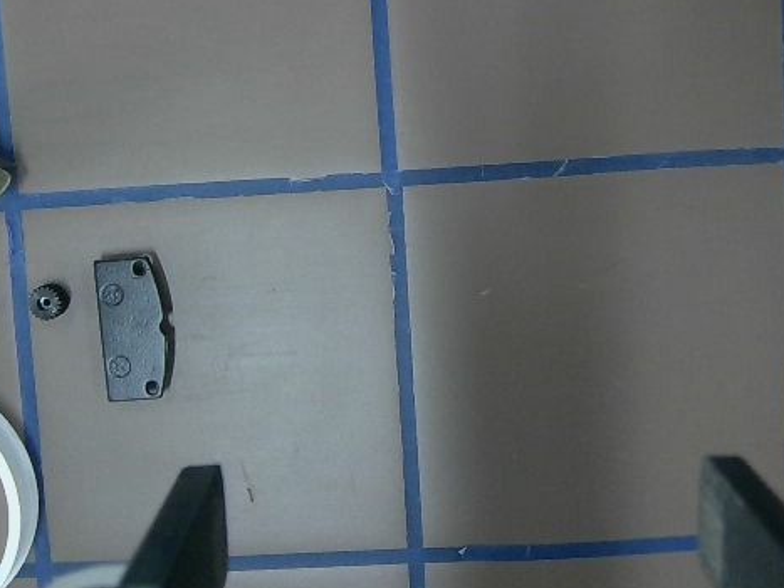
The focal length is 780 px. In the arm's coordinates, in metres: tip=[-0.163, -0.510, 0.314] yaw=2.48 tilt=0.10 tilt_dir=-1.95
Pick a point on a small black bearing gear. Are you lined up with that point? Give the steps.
Small black bearing gear: pixel (49, 298)
Where the gripper would land: (436, 284)
Gap right in the picture ≈ -0.238 m
Gap up in the picture ≈ -0.002 m
Picture right, in the arm's axes = (cos(yaw), sin(yaw)) = (cos(2.48), sin(2.48)) = (-0.789, 0.614)
Picture up, in the arm's axes = (-sin(yaw), cos(yaw)) = (-0.614, -0.789)
Move = gap right * picture right + gap up * picture up = -0.238 * (-0.789, 0.614) + (-0.002) * (-0.614, -0.789) = (0.189, -0.145) m
Target = tip + move = (-0.163, -0.510) + (0.189, -0.145) = (0.026, -0.655) m
Distance to move = sqrt(0.189^2 + (-0.145)^2) = 0.238 m
Lined up (within 0.02 m)? 0.238 >= 0.02, so no
